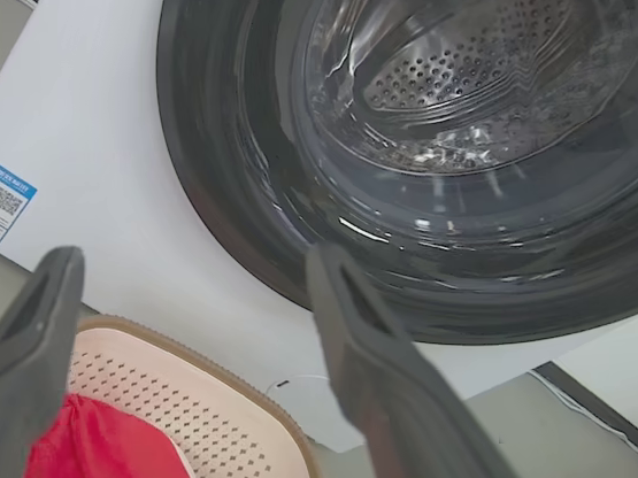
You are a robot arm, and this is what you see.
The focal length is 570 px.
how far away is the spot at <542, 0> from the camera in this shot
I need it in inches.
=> approx. 16.6 in
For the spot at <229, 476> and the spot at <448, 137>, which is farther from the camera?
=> the spot at <229, 476>
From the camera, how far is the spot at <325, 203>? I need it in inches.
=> approx. 19.5 in
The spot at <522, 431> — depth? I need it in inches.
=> approx. 48.0 in
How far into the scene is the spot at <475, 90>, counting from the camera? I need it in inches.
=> approx. 18.6 in
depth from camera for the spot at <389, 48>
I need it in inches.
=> approx. 17.5 in
